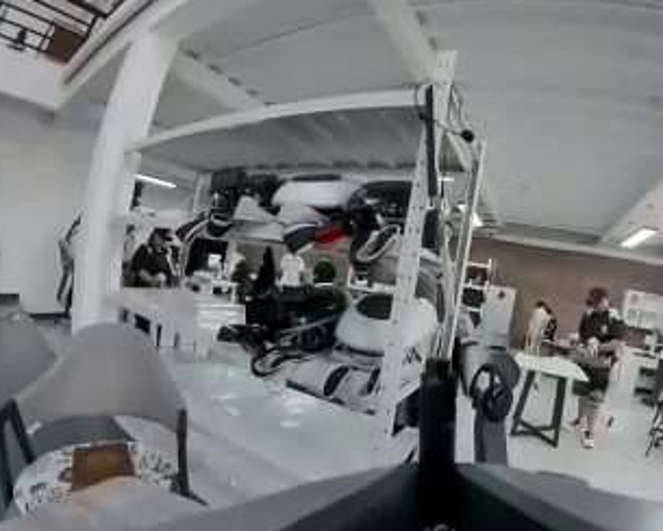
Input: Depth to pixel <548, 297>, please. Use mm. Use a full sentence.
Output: Measured from the camera, pixel <548, 297> is 4223 mm away.
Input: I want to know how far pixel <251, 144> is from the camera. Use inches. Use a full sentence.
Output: From where the picture was taken, pixel <251, 144> is about 64.8 in away.
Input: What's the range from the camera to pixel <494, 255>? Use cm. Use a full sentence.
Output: Looking through the camera, pixel <494, 255> is about 470.2 cm away.
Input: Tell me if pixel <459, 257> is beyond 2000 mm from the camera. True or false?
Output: False.
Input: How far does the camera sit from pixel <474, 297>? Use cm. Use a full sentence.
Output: Pixel <474, 297> lies at roughly 457.0 cm from the camera.
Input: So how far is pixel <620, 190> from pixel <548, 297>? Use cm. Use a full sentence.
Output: The distance from pixel <620, 190> to pixel <548, 297> is 194.7 cm.
